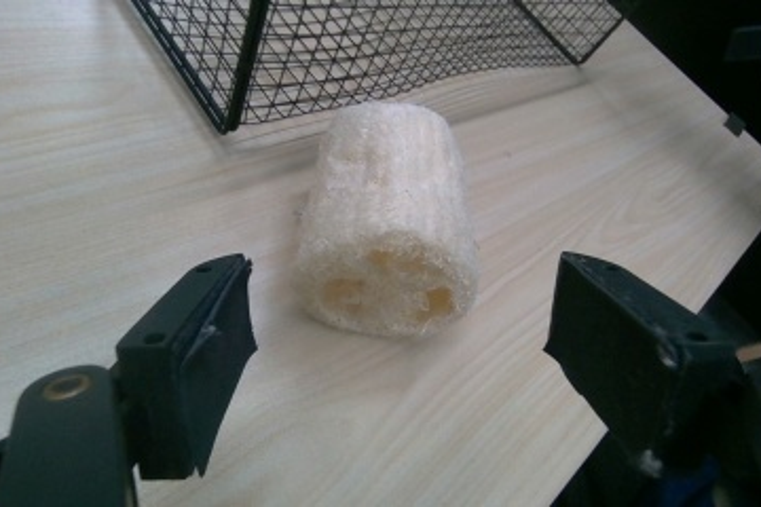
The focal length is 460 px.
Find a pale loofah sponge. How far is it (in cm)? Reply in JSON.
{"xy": [385, 263], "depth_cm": 14.9}
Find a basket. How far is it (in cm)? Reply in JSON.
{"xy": [277, 60], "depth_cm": 26.0}
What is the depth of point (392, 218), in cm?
14.2
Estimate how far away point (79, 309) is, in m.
0.154
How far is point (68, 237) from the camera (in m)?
0.165
